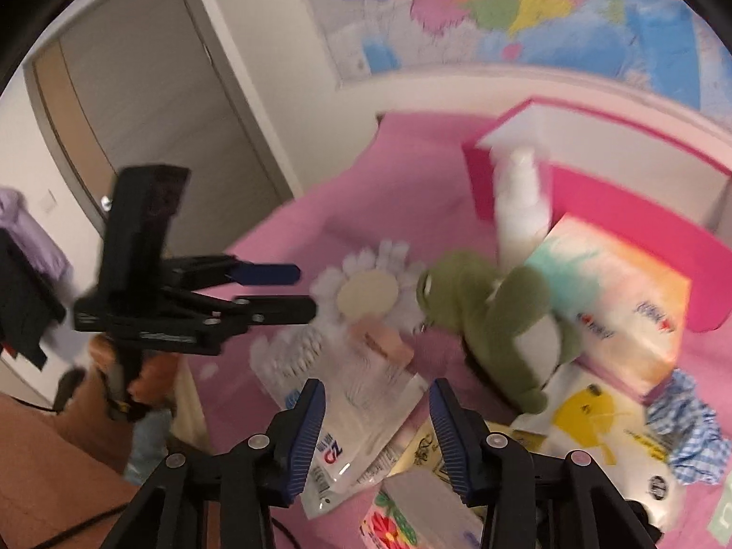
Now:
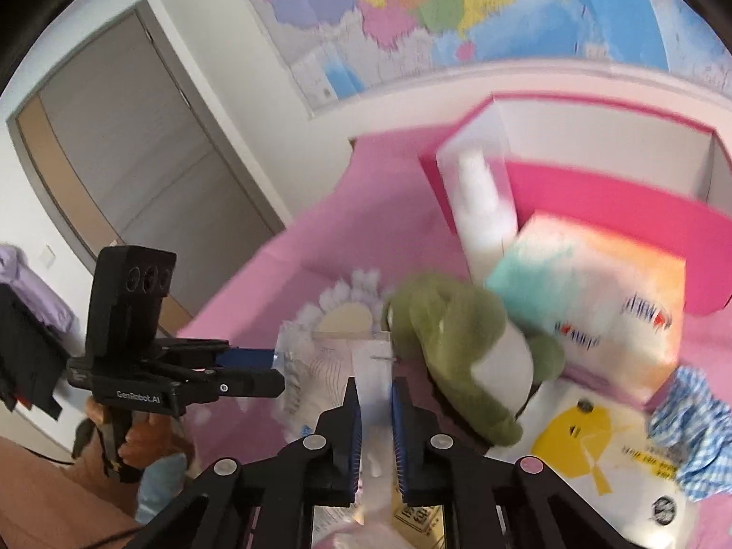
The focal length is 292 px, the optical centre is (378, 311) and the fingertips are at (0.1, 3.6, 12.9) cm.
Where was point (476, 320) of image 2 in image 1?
[526, 298]
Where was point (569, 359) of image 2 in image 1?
[584, 348]
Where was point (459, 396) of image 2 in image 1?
[496, 364]
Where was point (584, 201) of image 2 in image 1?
[611, 212]
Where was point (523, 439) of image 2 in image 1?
[547, 409]
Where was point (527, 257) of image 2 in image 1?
[557, 252]
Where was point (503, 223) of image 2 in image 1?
[539, 218]
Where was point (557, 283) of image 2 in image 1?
[582, 279]
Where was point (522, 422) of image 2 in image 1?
[547, 394]
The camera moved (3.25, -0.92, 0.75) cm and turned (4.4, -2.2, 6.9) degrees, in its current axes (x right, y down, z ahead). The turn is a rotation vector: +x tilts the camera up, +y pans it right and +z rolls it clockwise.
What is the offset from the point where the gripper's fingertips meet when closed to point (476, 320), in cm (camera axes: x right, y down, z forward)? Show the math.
Match in image 1: (526, 298)
Lens distortion: too large to triangulate
Estimated depth ≈ 11.0 cm
Right of the camera ≈ 3.9 cm
Down from the camera ≈ 0.4 cm
Offset = (right, down, depth) - fingertips = (3.9, 0.4, 11.0) - (0.1, 3.6, 12.9) = (3.8, -3.2, -1.9) cm
Between the fingers? no
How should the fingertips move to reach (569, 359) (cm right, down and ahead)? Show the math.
Match in image 1: (584, 348)
Lens distortion: too large to triangulate
Estimated depth ≈ 14.5 cm
Right of the camera ≈ 11.4 cm
Down from the camera ≈ 2.9 cm
Offset = (right, down, depth) - fingertips = (11.4, 2.9, 14.5) - (0.1, 3.6, 12.9) = (11.3, -0.7, 1.6) cm
Between the fingers? no
